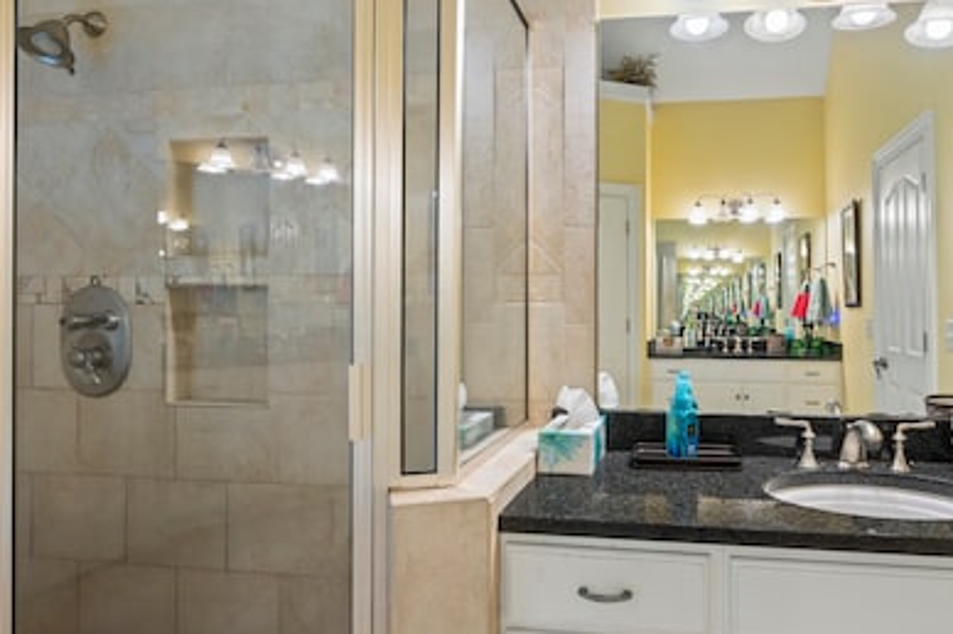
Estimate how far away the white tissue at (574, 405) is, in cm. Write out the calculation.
Edge pixels: (551, 412), (600, 412)
Actual size ≈ 12.0 cm
Size in the image = 600 - 551 = 49 px
Focal length ≈ 720 px
Distance from the camera = focal length × actual size / size in the image = 720 × 12.0 / 49 = 176.3 cm
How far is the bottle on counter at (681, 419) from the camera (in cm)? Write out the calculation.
Edge pixels: (682, 370), (681, 458)
Actual size ≈ 21.8 cm
Size in the image = √((682 - 681)² + (458 - 370)²) = 88 px
Distance from the camera = focal length × actual size / size in the image = 720 × 21.8 / 88 = 178.4 cm
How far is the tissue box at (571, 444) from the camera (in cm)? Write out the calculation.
Edge pixels: (536, 448), (605, 449)
Actual size ≈ 15.9 cm
Size in the image = √((605 - 536)² + (449 - 448)²) = 69 px
Distance from the camera = focal length × actual size / size in the image = 720 × 15.9 / 69 = 165.9 cm
